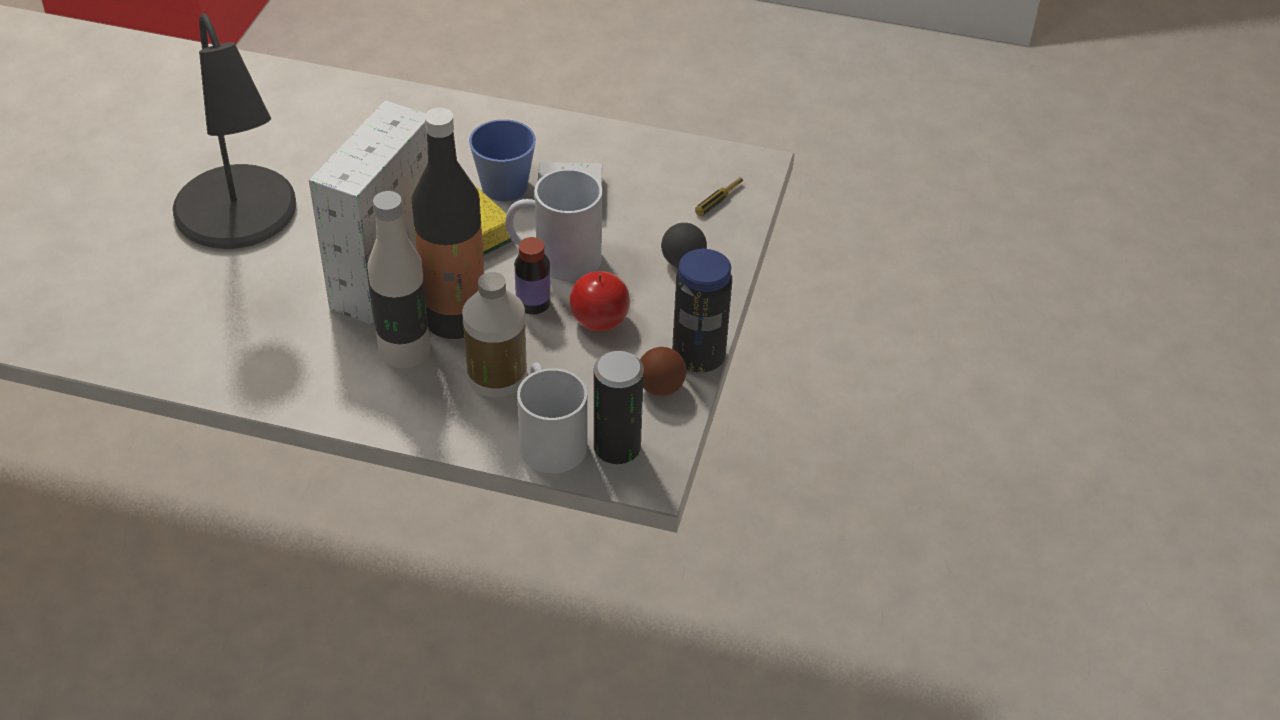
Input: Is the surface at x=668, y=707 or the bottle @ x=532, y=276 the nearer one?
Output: bottle @ x=532, y=276
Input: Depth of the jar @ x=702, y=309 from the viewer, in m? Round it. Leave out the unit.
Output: 1.8
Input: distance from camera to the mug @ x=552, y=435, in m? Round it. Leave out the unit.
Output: 1.7
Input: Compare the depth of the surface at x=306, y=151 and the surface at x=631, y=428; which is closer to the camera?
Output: surface at x=631, y=428
